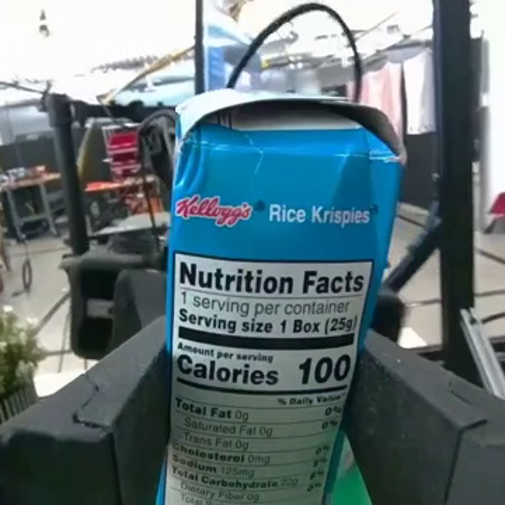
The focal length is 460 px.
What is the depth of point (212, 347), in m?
0.084
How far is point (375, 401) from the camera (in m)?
0.082
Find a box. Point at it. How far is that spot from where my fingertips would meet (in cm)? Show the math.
Where the fingertips would meet: pixel (255, 336), depth ≈ 11.0 cm
Box: pixel (188, 435), depth ≈ 9.0 cm
Ahead = object depth - fingertip depth = 9.0 - 11.0 = -2.0 cm
Right of the fingertips ≈ -1.5 cm
Down from the fingertips ≈ 1.6 cm
Total distance = √(ahead² + right² + down²) = √((-2.0)² + (-1.5)² + 1.6²) = 3.0 cm
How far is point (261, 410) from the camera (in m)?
0.087
